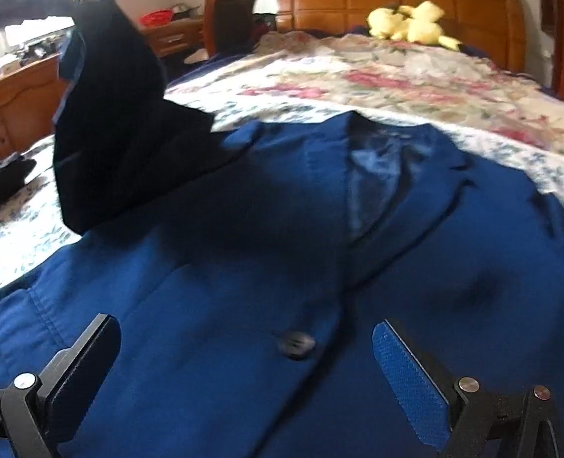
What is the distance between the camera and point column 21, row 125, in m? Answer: 0.769 m or so.
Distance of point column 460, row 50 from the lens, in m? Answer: Around 1.068 m.
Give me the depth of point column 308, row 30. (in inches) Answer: Its depth is about 56.1 in.
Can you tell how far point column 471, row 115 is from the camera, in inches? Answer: 20.9 in.
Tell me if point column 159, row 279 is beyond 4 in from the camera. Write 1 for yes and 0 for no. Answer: 1
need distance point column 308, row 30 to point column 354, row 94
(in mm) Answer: The distance is about 1107 mm.
